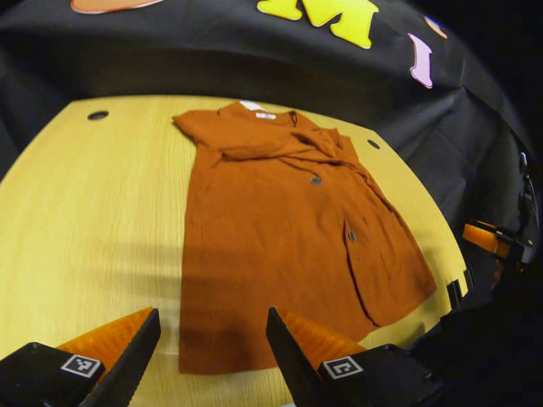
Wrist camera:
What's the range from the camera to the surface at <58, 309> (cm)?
Its depth is about 12.2 centimetres.
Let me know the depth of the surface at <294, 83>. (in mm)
Its depth is about 570 millimetres.
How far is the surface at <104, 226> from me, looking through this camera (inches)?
Its depth is about 8.2 inches.
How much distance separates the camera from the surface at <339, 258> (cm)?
Close to 28.9 centimetres.
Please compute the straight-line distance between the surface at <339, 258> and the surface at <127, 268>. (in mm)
The distance is about 266 millimetres.
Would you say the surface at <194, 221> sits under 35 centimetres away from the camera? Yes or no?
yes
